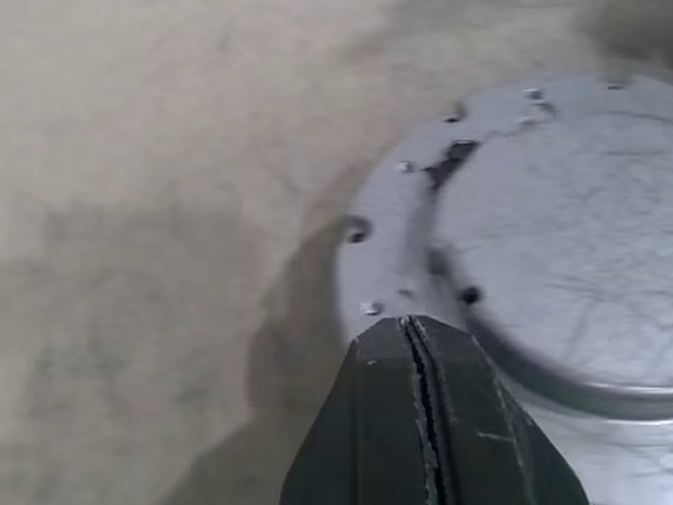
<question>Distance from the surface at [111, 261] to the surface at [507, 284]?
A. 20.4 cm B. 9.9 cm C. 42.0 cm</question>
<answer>B</answer>
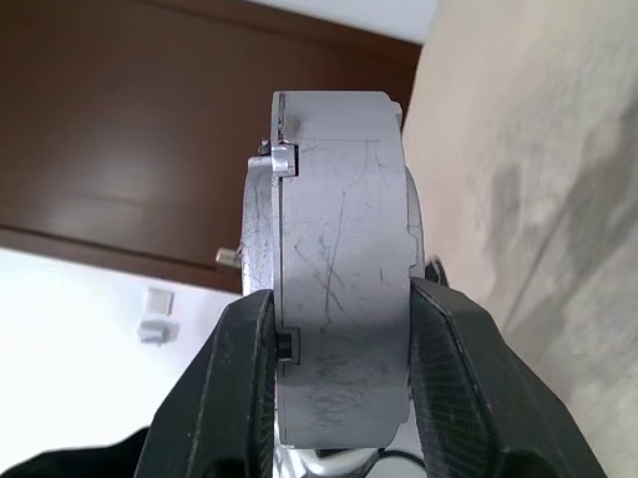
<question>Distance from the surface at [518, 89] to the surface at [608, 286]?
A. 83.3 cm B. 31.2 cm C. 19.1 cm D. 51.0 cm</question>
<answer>C</answer>
